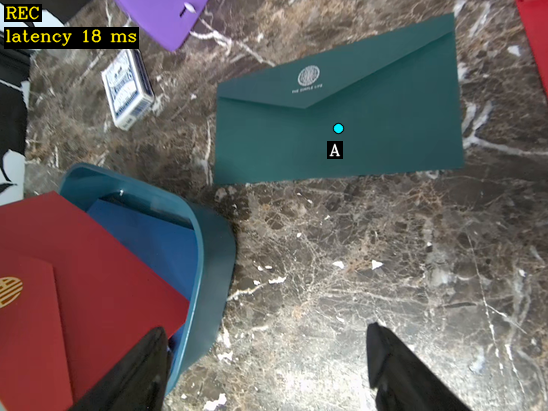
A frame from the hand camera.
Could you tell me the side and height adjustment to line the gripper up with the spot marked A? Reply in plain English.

6.2 cm to the right and 3.7 cm up to line up with the spot marked A.

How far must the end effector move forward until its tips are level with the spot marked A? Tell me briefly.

15.7 cm or so.

